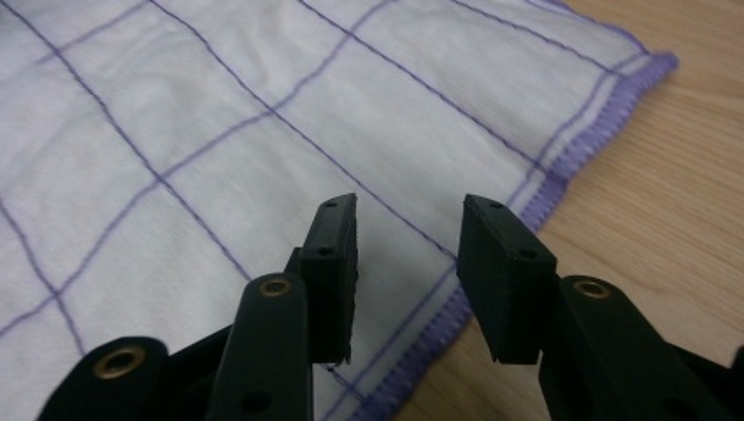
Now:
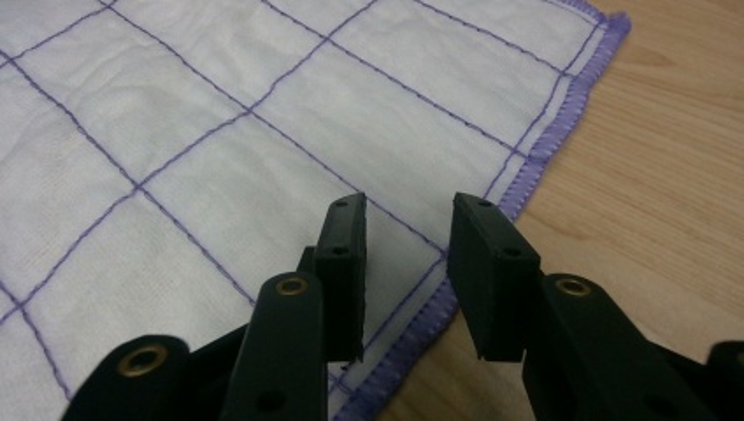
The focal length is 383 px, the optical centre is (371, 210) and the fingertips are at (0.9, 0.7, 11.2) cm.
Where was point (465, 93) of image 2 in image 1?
[491, 95]
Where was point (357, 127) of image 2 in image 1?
[379, 131]
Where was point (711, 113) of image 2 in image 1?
out of view
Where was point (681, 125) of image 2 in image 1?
out of view
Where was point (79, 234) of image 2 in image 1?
[106, 226]
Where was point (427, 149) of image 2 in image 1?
[448, 157]
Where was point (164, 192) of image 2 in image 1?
[186, 186]
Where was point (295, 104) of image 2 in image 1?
[317, 105]
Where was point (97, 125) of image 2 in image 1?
[125, 115]
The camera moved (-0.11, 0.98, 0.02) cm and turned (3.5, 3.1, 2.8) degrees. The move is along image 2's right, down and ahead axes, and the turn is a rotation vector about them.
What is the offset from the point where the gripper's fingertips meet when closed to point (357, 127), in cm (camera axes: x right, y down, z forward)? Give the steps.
Same point in image 1: (379, 131)
Lens distortion: small
Without the rotation = (379, 131) rotated by (-3.5, -3.1, -2.8) degrees = (355, 155)
Disparity in y = 155 - 127 = 28 px
Pixels from centre = 155 - 210 = -55 px
Depth = (focal length * move down - pixels from centre * move ahead) / disparity = (383 * 0.98 - (-55) * 0.02) / 28 = (375.34 - (-1.1)) / 28 = 376.44 / 28 = 13.4 cm
Right of the camera = (x - centre x) * depth / focal length = (357 - 371) * 13.4 / 383 = -0.5 cm
Down from the camera = (y - centre y) * depth / focal length = (127 - 210) * 13.4 / 383 = -2.9 cm
Offset = (right, down, depth) - fingertips = (-0.5, -2.9, 13.4) - (0.9, 0.7, 11.2) = (-1.4, -3.6, 2.2) cm
If I closed now, would that point be between the fingertips? no
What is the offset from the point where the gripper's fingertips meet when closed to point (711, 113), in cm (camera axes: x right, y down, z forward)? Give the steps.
Same point in image 1: out of view, so can't triangulate
Estimated depth ~ 13.8 cm
Right of the camera = (x - centre x) * depth / focal length = (711 - 371) * 13.8 / 383 = 12.3 cm
Down from the camera = (y - centre y) * depth / focal length = (113 - 210) * 13.8 / 383 = -3.5 cm
Offset = (right, down, depth) - fingertips = (12.3, -3.5, 13.8) - (0.9, 0.7, 11.2) = (11.4, -4.2, 2.6) cm
If I closed now, would that point be between the fingertips? no
